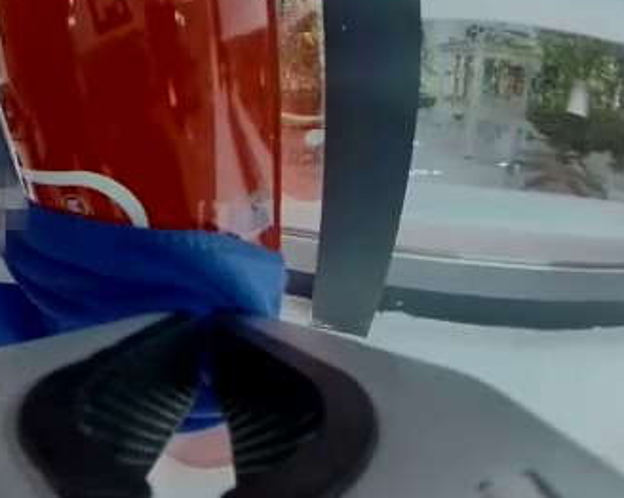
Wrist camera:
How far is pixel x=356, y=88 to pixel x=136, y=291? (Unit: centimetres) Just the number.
21.5

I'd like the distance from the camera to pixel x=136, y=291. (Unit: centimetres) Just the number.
9.7

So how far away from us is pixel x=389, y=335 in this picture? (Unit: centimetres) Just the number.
39.9

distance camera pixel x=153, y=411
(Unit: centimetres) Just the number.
8.5

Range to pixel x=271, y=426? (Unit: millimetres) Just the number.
89

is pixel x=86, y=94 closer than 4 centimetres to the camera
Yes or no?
no

